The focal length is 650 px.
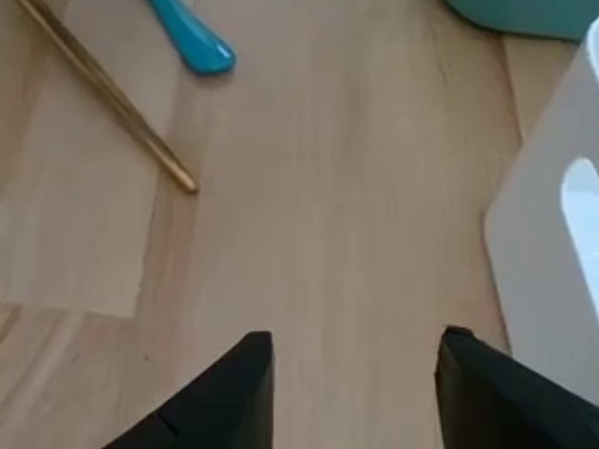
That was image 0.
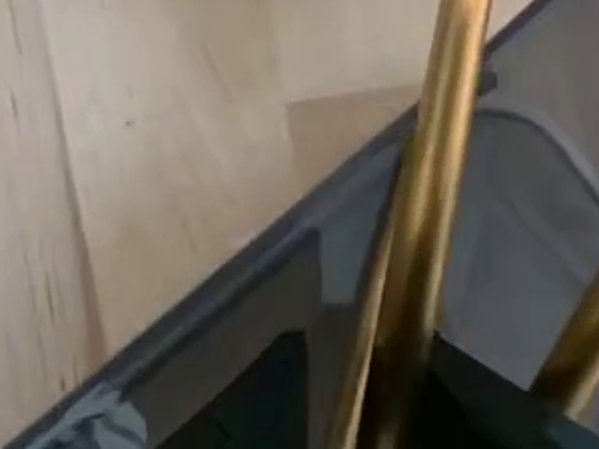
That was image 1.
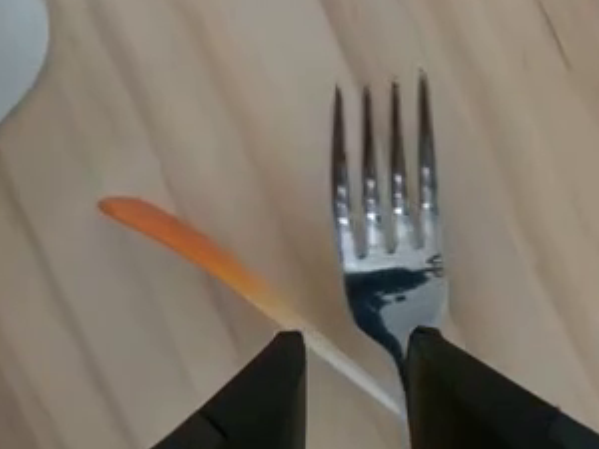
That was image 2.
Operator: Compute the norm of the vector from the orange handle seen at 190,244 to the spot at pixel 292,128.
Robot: Approx. 4.1 centimetres.
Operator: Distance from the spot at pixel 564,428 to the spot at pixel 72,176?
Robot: Approx. 14.0 centimetres.
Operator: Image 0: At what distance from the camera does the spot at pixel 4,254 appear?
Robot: Approx. 19.3 centimetres.
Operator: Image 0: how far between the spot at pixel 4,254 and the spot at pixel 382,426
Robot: Approx. 12.3 centimetres.
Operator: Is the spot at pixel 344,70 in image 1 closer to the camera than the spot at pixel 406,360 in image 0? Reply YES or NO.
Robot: YES.
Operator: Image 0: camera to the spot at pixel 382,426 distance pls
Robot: Approx. 18.8 centimetres.
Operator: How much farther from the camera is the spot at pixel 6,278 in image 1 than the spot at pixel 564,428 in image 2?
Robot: 5.9 centimetres.
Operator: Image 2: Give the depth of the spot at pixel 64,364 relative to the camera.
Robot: Approx. 17.2 centimetres.
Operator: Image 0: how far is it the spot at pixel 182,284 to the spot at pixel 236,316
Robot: Approx. 1.9 centimetres.
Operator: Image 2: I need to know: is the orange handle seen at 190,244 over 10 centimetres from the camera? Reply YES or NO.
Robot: YES.
